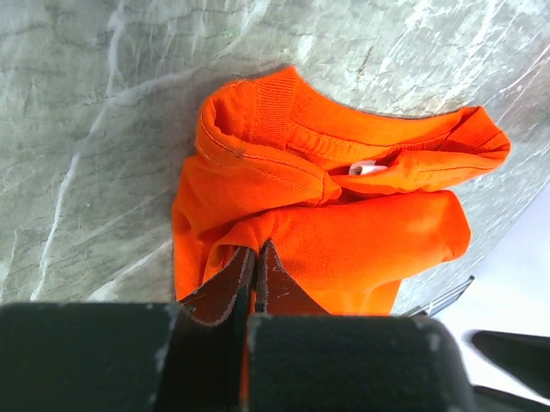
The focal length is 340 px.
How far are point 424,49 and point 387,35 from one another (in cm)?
3.4

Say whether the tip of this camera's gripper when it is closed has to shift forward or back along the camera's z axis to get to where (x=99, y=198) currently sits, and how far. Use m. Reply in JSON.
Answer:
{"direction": "back", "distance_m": 0.024}

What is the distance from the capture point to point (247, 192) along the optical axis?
5.38 inches

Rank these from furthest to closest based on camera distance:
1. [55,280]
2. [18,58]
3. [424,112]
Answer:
[424,112] > [55,280] > [18,58]

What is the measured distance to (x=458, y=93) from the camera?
0.737ft

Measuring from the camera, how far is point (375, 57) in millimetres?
161

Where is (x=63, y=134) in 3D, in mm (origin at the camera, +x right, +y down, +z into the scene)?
(-66, -23, 105)

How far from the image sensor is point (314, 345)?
1.24 inches

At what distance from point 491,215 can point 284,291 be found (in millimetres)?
505

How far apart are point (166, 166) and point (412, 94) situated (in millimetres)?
148

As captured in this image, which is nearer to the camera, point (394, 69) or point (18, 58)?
point (18, 58)

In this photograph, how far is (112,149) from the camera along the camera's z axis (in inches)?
4.58

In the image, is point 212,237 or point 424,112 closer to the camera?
point 212,237

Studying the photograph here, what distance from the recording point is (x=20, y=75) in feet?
0.295

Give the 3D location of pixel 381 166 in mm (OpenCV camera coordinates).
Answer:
(62, -24, 193)

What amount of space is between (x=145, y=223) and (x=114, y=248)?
1.7 centimetres

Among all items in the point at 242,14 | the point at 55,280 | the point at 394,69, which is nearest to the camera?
the point at 242,14

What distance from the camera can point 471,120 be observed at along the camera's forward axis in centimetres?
23.4

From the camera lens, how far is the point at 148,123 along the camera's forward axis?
11.8cm

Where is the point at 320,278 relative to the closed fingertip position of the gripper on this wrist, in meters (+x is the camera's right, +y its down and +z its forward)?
(0.028, 0.015, 0.008)

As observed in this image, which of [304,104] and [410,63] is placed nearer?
[304,104]

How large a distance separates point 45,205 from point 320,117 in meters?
0.117

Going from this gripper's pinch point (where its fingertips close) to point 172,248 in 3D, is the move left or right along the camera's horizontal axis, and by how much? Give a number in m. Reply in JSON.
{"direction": "left", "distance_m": 0.043}

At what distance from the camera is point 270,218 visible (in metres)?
0.147

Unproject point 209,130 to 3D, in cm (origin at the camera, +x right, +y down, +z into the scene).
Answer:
(-2.3, -2.7, 11.9)

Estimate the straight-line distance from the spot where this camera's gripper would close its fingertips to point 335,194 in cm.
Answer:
5.2

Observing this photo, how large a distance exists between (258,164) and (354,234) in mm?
67
